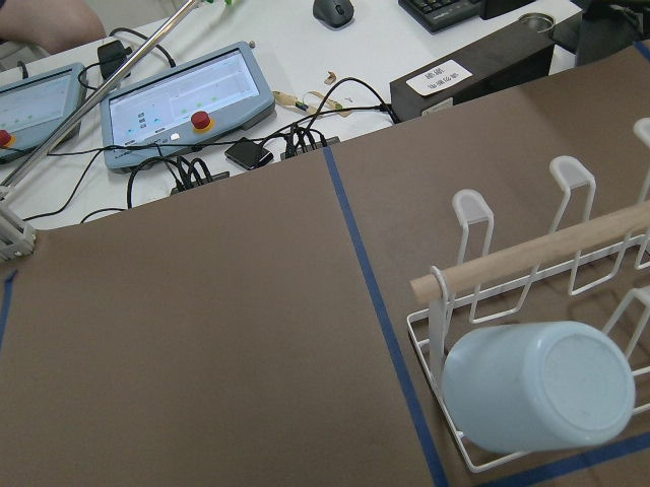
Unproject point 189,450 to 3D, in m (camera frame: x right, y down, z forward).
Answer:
(-0.116, 0.177, 0.397)

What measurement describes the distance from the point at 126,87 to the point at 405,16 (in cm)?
54.3

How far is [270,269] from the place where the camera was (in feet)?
1.601

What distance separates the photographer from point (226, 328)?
458 mm

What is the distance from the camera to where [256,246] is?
50.9cm

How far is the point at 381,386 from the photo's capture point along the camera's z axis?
0.397 meters

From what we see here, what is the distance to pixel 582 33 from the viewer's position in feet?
2.304

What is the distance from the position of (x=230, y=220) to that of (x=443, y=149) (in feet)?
0.844

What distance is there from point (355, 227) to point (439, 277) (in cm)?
26.0

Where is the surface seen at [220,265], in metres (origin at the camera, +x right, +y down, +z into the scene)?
(-0.113, 0.025, 0.503)

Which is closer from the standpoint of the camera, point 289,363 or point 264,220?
point 289,363

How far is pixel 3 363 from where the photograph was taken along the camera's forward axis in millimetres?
483

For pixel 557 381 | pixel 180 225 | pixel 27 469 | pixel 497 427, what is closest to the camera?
pixel 557 381

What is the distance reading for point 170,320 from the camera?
475 mm

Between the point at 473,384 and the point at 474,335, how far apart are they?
0.033m

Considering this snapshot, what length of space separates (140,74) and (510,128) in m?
0.739

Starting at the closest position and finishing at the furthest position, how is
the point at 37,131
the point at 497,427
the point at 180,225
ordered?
the point at 497,427 → the point at 180,225 → the point at 37,131

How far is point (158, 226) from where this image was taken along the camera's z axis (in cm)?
55.3

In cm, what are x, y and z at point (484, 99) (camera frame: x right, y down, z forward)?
(19.2, -17.3, 57.0)

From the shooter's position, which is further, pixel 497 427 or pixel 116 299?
pixel 116 299

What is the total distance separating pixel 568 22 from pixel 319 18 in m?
0.454

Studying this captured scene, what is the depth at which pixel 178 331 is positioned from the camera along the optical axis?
1.530 ft

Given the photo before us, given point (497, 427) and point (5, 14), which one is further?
point (5, 14)
